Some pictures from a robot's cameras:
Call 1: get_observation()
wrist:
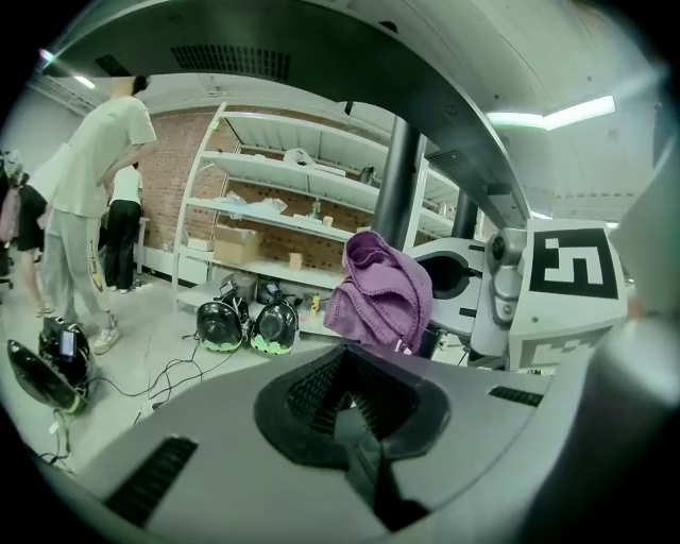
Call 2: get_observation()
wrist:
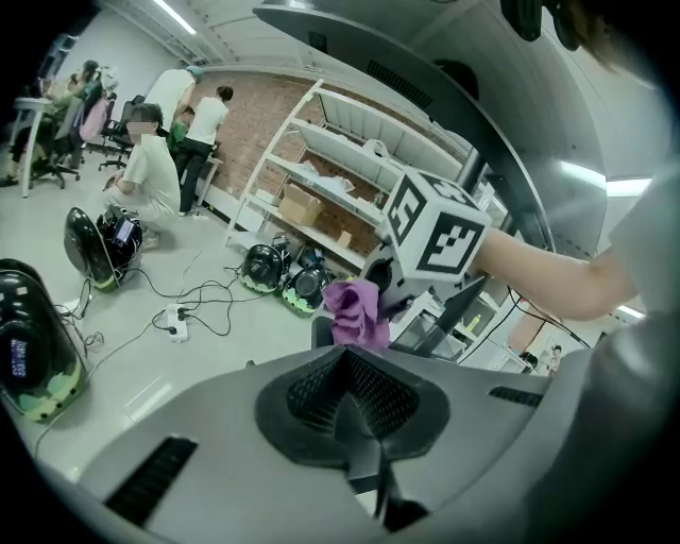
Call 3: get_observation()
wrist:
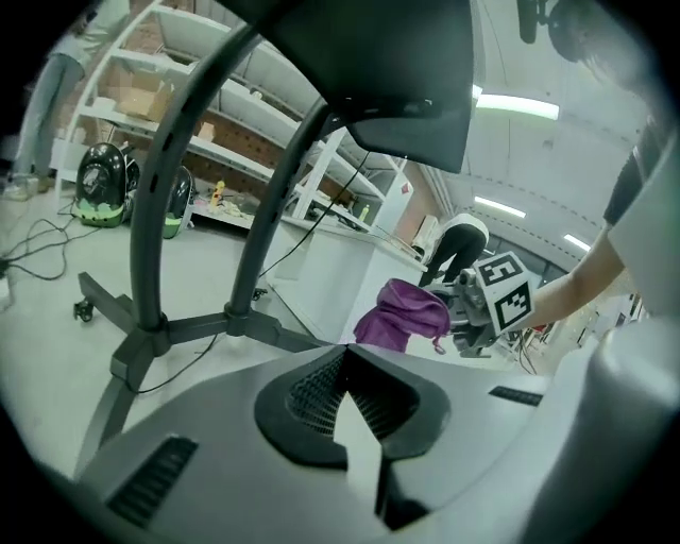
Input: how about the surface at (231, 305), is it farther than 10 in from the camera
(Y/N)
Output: Y
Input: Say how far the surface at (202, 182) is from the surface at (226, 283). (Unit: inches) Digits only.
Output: 51.7
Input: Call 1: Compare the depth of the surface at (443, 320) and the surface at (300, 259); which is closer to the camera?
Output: surface at (443, 320)
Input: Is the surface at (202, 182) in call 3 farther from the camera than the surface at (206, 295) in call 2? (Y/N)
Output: Y
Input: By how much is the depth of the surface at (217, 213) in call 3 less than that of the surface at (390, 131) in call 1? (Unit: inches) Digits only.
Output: 25.8
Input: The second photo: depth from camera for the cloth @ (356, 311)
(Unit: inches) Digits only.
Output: 7.5
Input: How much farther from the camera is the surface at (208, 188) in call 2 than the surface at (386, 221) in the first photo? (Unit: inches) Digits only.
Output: 70.5
